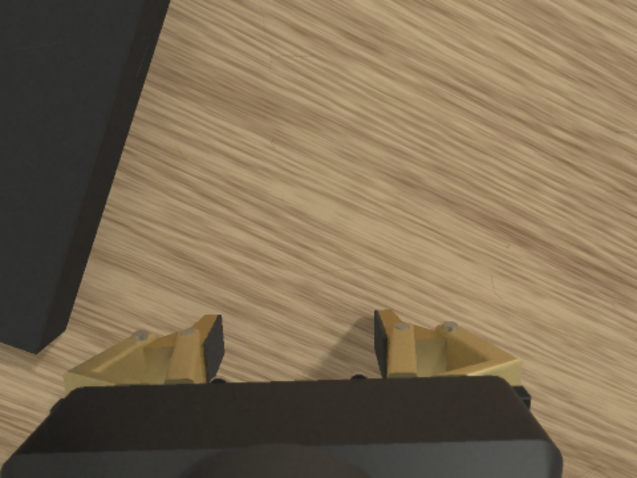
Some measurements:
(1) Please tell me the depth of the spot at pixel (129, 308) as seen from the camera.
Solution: 0.171 metres
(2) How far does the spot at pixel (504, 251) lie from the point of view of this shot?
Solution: 0.168 metres
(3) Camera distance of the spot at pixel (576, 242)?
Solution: 0.168 metres
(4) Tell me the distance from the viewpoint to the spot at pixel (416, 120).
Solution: 0.156 metres
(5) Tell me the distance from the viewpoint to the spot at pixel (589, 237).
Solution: 0.167 metres
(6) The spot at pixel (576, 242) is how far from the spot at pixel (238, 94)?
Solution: 0.132 metres
